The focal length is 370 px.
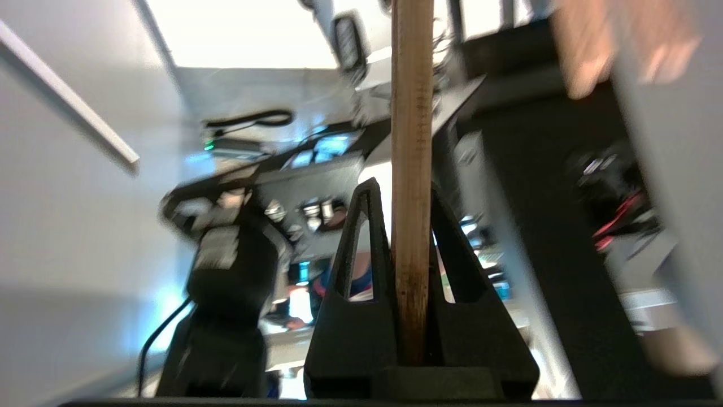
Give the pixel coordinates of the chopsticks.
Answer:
(410, 169)

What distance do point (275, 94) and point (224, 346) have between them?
3.440 ft

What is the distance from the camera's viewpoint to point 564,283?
19.9 centimetres

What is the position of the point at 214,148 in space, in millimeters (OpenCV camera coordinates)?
(-589, -240, 1469)

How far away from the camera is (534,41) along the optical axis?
309 mm

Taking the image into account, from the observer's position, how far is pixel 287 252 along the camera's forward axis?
0.396m

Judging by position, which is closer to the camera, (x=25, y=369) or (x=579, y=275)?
(x=579, y=275)

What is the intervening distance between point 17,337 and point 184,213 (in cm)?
20.0

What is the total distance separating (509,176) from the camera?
244 millimetres

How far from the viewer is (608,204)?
340mm

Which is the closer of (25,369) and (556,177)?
(556,177)

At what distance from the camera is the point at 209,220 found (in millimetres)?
355

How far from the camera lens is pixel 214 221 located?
35.3cm

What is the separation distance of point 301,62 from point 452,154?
933 mm

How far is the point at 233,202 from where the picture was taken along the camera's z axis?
0.345m

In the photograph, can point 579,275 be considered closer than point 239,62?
Yes

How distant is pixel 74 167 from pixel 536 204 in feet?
1.786

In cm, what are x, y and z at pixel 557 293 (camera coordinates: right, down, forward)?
(10.6, 4.6, 19.7)
